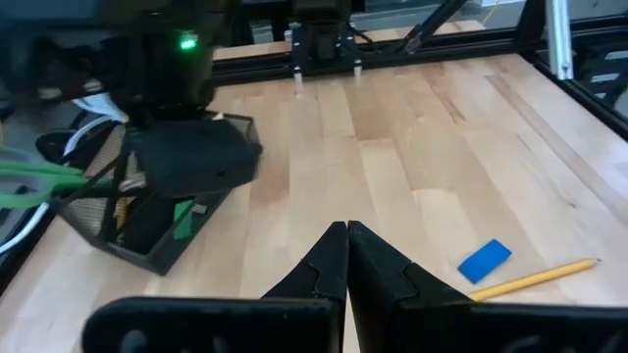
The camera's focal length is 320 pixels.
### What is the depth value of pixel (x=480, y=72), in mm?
542 mm.

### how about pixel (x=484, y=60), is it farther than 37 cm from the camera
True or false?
True.

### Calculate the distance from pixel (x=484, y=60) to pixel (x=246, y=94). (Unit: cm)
43.0 cm.

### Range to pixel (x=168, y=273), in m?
0.316 m.

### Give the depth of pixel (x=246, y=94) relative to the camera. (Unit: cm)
55.3 cm.

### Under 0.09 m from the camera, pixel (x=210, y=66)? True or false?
False.

